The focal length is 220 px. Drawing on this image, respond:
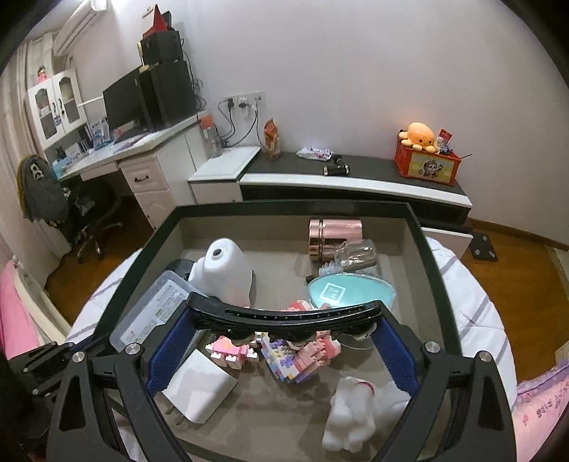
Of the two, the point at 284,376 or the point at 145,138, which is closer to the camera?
the point at 284,376

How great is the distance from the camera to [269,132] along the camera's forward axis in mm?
1070

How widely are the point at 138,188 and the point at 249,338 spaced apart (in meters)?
1.197

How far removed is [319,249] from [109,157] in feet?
4.097

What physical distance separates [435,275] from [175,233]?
27.7 cm

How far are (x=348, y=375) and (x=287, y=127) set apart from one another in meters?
1.251

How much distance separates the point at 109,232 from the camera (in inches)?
62.70

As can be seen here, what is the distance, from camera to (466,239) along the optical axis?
833mm

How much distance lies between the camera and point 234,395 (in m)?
0.140

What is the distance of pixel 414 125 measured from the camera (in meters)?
0.796

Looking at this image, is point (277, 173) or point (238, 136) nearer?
point (277, 173)

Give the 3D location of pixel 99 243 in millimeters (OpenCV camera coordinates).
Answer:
(-1535, 0, 1392)

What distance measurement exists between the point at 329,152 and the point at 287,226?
3.377 feet

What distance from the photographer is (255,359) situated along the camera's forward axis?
147mm

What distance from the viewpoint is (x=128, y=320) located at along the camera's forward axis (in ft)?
0.437

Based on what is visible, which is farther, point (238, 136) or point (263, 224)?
point (238, 136)

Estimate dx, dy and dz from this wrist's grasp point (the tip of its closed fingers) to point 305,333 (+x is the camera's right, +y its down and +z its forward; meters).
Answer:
(0.010, 0.005, -0.034)

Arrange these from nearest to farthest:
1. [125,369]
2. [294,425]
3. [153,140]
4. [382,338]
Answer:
[125,369]
[382,338]
[294,425]
[153,140]

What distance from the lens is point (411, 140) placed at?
2.719 feet

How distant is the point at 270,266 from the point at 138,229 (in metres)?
1.753

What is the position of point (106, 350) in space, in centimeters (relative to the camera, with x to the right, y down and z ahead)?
(-15.6, 9.6, 13.2)

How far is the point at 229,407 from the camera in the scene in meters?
0.132

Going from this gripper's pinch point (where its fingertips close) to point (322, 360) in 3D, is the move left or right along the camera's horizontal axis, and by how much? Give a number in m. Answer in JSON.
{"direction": "right", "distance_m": 0.026}

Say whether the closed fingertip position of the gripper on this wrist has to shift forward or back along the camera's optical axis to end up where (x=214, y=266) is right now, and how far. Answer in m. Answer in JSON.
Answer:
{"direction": "forward", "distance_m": 0.045}

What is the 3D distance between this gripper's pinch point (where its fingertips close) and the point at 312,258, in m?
0.101

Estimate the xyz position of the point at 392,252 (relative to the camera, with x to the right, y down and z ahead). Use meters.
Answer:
(0.127, 0.010, 0.227)

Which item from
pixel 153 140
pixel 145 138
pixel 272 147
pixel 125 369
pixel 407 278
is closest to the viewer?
pixel 125 369
